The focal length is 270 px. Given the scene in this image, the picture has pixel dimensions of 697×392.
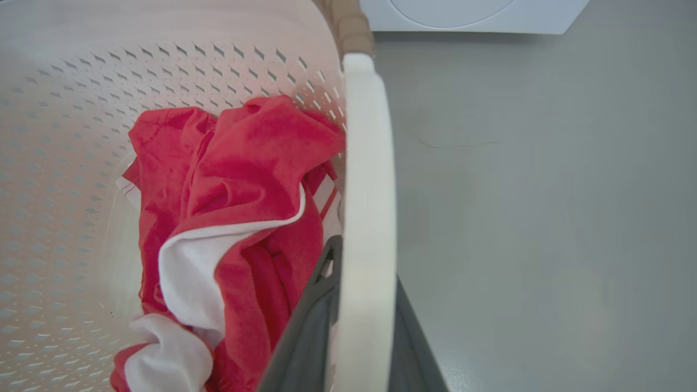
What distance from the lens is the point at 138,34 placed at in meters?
0.15

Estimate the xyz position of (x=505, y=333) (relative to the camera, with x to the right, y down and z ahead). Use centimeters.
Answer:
(11.7, 8.4, 19.6)

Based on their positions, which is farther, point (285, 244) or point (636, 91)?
point (636, 91)

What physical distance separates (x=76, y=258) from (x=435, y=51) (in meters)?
0.36

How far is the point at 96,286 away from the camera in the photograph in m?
0.23

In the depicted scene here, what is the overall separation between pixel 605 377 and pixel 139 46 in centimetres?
37.8

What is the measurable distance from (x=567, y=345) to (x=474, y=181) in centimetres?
13.6

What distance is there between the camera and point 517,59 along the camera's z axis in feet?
0.75

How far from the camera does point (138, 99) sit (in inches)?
7.93

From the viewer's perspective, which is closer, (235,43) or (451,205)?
(235,43)

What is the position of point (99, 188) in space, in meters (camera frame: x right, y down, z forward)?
(-0.224, -0.028, 0.238)

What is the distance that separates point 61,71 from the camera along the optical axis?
6.98 inches

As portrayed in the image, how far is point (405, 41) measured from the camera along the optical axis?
246 mm

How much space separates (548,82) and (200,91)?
277mm

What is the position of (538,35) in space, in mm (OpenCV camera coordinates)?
(169, -162, 229)

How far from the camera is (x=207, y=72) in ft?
0.56

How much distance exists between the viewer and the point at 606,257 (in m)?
0.19

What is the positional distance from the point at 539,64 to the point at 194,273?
303 millimetres

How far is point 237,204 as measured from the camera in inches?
5.24

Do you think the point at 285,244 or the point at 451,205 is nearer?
the point at 285,244

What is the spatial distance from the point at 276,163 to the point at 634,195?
260 mm
